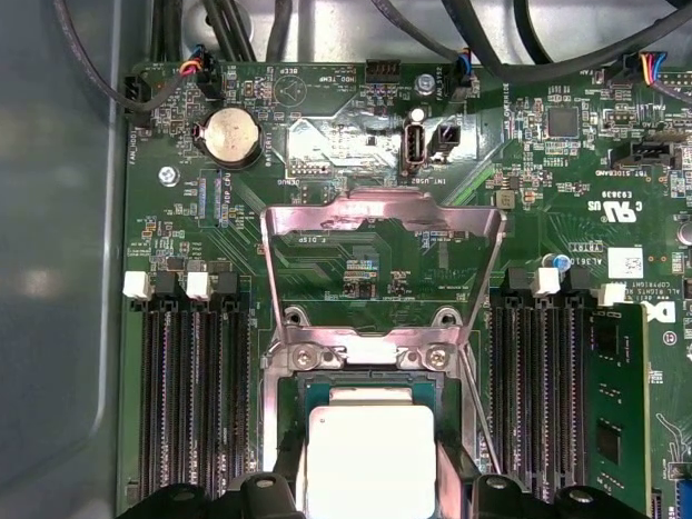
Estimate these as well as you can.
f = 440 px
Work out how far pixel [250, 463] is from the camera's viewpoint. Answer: Around 0.156 m.
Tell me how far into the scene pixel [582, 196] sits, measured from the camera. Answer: 0.164 m.
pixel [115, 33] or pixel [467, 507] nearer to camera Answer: Should be pixel [467, 507].
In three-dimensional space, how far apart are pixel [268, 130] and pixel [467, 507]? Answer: I get 0.137 m.
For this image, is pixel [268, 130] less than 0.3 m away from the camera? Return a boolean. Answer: True
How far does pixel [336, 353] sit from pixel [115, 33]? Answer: Roughly 0.140 m.
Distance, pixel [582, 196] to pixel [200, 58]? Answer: I get 0.145 m.
